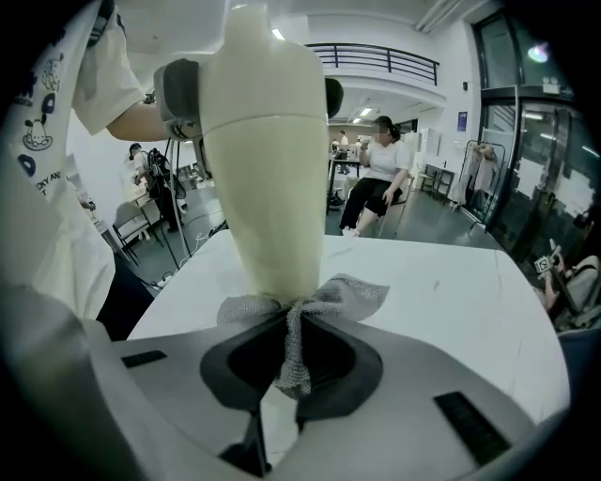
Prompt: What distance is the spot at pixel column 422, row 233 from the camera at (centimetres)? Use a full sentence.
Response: In camera coordinates, the spot at pixel column 422, row 233 has a depth of 152.7cm.

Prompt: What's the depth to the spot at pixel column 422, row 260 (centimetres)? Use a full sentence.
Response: Relative to the camera, the spot at pixel column 422, row 260 sits at a depth of 17.6cm.

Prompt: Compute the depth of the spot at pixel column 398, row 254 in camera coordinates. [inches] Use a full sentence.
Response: Along the camera's viewing axis, the spot at pixel column 398, row 254 is 7.6in out.

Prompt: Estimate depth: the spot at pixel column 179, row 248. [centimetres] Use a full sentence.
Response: From the viewpoint of this photo, the spot at pixel column 179, row 248 is 148.3cm away.

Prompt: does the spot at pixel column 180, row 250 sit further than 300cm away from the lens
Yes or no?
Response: no

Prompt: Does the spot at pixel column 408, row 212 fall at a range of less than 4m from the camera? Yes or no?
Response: yes

